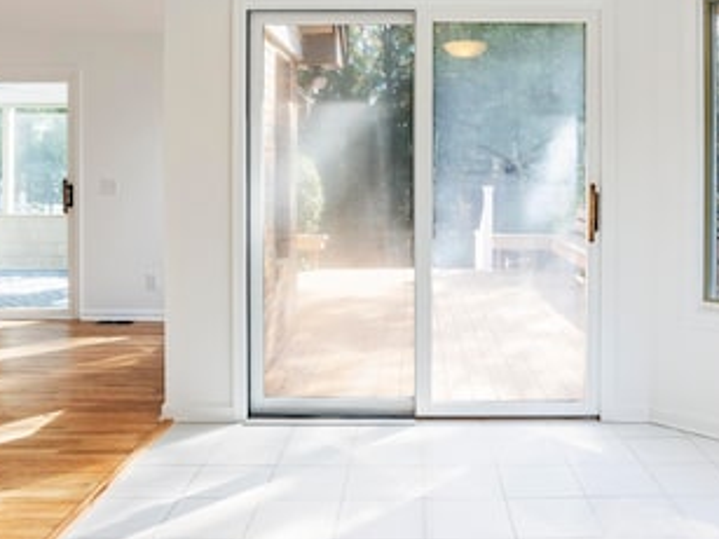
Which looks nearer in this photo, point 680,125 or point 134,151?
point 680,125

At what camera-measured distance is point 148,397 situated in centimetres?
419

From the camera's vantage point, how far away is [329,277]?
147 inches

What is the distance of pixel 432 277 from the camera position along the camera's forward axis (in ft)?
11.8

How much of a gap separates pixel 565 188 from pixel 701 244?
0.69m

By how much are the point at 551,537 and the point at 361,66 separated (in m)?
2.31

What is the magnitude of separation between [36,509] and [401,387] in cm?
169

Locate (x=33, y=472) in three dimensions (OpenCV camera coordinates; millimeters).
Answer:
(-1349, 824, 3218)

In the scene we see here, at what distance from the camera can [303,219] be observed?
371 centimetres

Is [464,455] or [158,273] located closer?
[464,455]

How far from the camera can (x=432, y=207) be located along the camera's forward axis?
355 centimetres

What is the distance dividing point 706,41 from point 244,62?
2.26 metres

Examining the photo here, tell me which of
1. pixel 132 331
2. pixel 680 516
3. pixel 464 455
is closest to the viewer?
pixel 680 516

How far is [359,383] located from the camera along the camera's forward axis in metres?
3.79

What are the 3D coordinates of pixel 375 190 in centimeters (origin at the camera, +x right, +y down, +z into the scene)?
(9, -41, 362)

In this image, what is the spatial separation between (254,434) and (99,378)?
1.46 m

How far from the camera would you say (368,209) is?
3.64 m

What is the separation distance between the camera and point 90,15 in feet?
18.3

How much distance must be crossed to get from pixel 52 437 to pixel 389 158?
210cm

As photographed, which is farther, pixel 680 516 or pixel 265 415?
pixel 265 415

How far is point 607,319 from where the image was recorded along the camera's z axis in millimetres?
3495

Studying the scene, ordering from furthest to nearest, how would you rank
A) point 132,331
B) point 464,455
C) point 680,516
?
point 132,331 > point 464,455 > point 680,516

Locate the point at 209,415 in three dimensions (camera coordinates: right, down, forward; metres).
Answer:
(-0.74, 0.71, 3.74)
